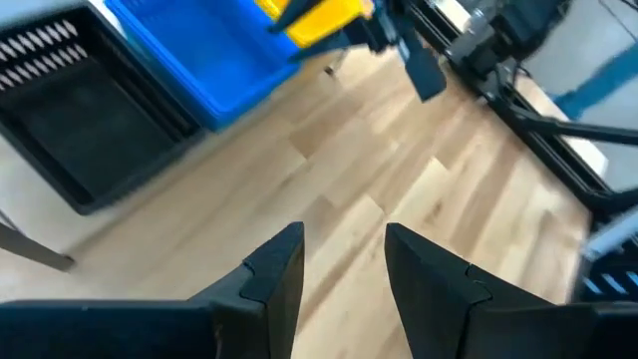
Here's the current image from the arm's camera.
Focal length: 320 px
The surface at (56, 202) appears at a camera distance of 30 centimeters.
The black basket seen at (69, 119) has a depth from the camera of 31 centimeters.
The estimated depth of the surface at (194, 33) from the camera is 40 centimeters.
The z-distance from the camera to the surface at (107, 265) is 30 centimeters.
Between the surface at (25, 249) and the surface at (388, 156), the object deeper in the scene is the surface at (388, 156).
The surface at (457, 225) appears at a camera distance of 49 centimeters.
The distance separating the surface at (457, 225) and the black basket seen at (69, 119) is roughly 50 centimeters.
The actual distance between the surface at (388, 156) and the surface at (56, 202) is close to 40 centimeters.
